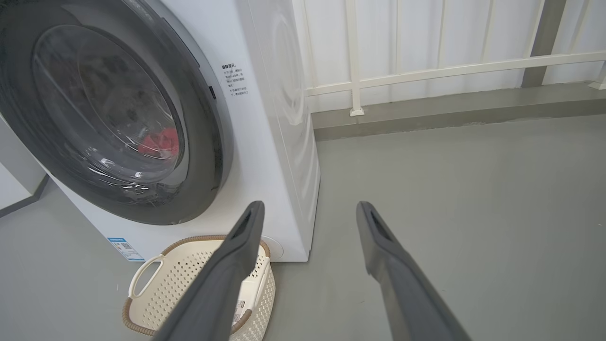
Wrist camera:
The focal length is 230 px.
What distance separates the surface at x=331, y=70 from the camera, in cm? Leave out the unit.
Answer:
128.6
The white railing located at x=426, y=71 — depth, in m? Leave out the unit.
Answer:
1.188
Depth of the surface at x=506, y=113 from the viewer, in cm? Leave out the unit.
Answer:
108.3
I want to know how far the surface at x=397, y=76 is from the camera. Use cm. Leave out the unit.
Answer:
121.6
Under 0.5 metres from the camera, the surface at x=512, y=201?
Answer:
Nope.
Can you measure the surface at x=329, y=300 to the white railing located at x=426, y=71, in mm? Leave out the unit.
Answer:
1234
